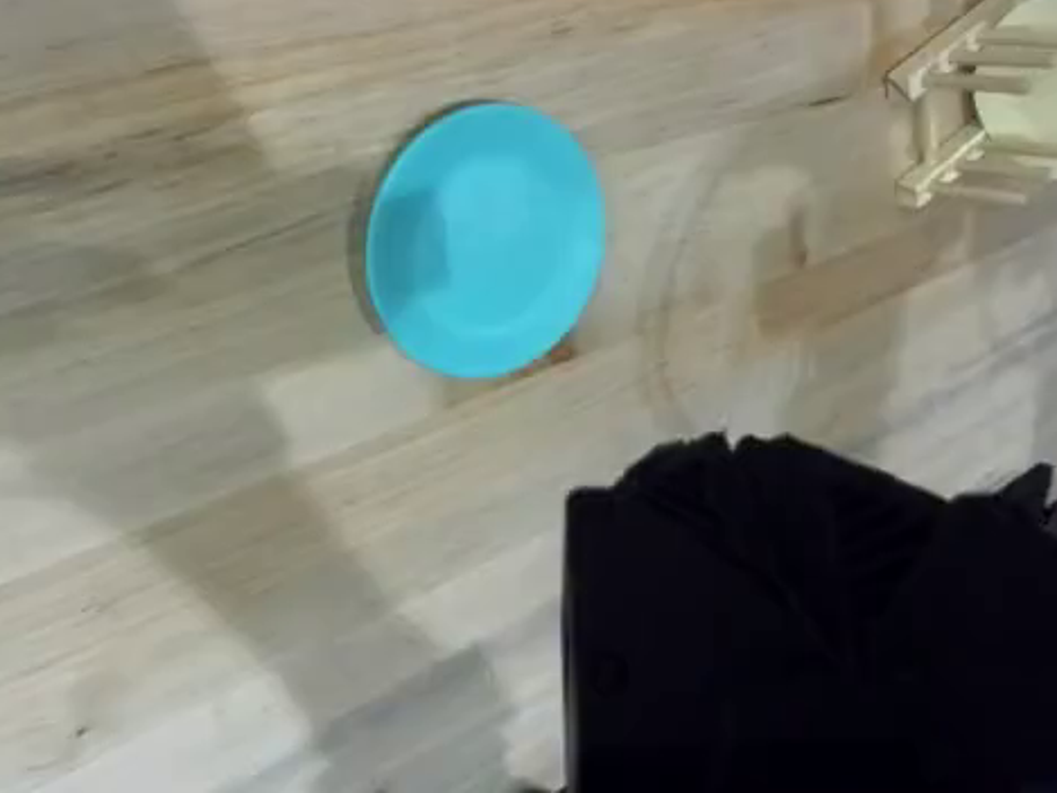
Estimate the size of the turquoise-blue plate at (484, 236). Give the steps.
Real size ≈ 11.6 cm
Edges: (408, 358), (556, 120)
Size in the image = √((556 - 408)² + (358 - 120)²) = 280 px
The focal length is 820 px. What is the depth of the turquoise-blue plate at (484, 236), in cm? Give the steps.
Distance from the camera = focal length · real size / size in the image = 820 · 11.6 / 280 = 34.0 cm
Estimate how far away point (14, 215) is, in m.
0.255
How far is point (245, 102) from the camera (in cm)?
28.0
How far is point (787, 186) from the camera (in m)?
0.446
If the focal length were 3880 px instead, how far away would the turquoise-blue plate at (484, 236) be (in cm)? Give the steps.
Distance from the camera = focal length · real size / size in the image = 3880 · 11.6 / 280 = 160.7 cm
